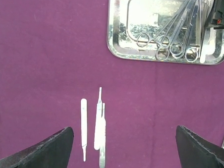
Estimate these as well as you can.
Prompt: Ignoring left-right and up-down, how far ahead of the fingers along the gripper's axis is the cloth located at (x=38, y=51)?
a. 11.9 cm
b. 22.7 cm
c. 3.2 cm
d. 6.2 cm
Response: b

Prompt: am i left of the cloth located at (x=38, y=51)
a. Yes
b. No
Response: b

